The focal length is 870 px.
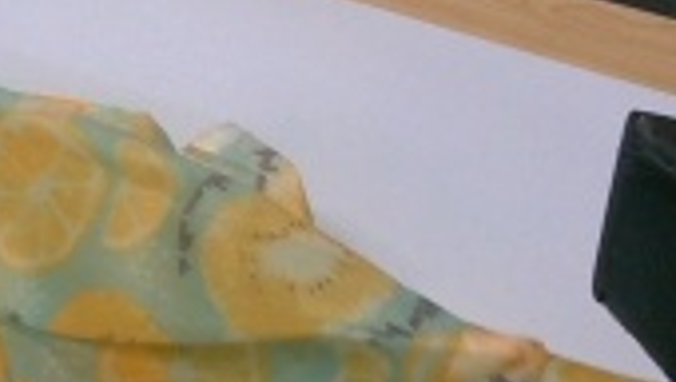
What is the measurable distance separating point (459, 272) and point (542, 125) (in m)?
0.088

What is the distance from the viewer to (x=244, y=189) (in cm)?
22.9

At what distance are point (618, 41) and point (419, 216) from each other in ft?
0.589

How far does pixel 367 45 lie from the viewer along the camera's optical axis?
38.0 cm

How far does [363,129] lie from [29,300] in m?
0.155

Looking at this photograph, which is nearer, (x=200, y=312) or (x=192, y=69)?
(x=200, y=312)

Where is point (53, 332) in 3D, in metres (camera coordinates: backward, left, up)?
(-0.243, 0.082, -0.041)

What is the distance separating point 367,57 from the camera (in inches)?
14.80

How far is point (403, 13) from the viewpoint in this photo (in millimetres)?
429

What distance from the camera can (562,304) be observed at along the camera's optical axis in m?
0.314

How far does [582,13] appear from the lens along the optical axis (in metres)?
0.453

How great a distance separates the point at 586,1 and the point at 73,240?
0.318 metres

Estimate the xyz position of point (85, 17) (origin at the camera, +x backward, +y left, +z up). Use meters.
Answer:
(-0.358, 0.109, 0.074)

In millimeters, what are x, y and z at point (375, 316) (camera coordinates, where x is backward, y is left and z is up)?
(-207, -8, -28)

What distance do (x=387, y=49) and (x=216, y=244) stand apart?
0.603 feet

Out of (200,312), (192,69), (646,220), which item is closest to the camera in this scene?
(646,220)

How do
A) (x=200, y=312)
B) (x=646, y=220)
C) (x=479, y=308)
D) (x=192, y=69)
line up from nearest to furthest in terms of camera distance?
(x=646, y=220) → (x=200, y=312) → (x=479, y=308) → (x=192, y=69)

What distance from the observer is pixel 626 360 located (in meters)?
0.303

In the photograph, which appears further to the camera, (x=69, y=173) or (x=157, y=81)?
(x=157, y=81)

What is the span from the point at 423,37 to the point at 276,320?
0.211 m

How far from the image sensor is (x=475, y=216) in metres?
0.330

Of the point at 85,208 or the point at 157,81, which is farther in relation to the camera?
the point at 157,81

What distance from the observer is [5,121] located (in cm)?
24.3
